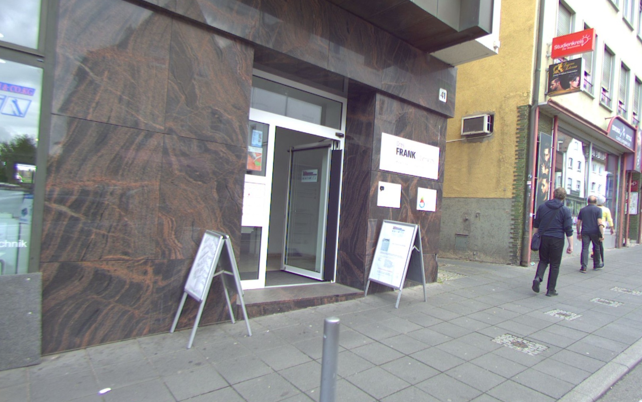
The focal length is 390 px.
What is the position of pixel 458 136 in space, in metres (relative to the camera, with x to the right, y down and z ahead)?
(3.58, -1.60, 10.10)

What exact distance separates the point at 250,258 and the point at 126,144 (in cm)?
482

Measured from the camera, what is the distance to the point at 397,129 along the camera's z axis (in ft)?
19.5

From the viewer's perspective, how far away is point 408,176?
621 cm

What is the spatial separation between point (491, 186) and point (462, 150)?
4.05 ft

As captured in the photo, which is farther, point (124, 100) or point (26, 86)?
point (124, 100)

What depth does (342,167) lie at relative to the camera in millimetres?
6104

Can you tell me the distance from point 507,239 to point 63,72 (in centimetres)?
864

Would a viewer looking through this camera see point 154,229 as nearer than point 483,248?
Yes

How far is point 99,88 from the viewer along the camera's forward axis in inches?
141

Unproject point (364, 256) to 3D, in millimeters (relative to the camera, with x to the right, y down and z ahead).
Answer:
(648, 783, 5719)

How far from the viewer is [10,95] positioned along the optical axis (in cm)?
320

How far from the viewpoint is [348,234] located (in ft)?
19.8

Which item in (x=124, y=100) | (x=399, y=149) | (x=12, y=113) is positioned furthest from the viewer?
(x=399, y=149)

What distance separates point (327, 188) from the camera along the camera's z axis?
6.23 metres

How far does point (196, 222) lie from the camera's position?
410 cm

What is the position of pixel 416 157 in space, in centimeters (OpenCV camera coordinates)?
(155, -68, 633)

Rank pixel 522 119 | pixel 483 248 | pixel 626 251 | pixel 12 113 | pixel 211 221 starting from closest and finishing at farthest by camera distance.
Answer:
pixel 12 113 < pixel 211 221 < pixel 522 119 < pixel 483 248 < pixel 626 251

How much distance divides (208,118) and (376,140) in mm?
2547

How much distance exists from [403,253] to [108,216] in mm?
3564

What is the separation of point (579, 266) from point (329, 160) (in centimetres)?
651

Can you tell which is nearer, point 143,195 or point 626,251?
point 143,195

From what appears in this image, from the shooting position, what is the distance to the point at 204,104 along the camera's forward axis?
4.16m
